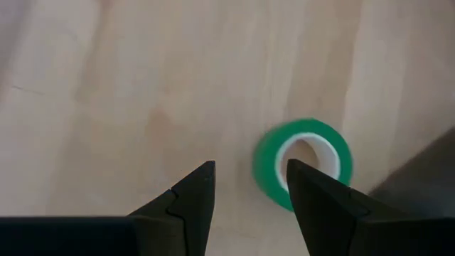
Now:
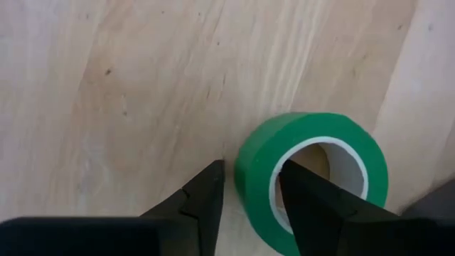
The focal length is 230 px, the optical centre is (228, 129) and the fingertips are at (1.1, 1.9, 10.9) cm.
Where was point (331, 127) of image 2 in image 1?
[309, 126]
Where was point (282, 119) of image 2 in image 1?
[276, 126]
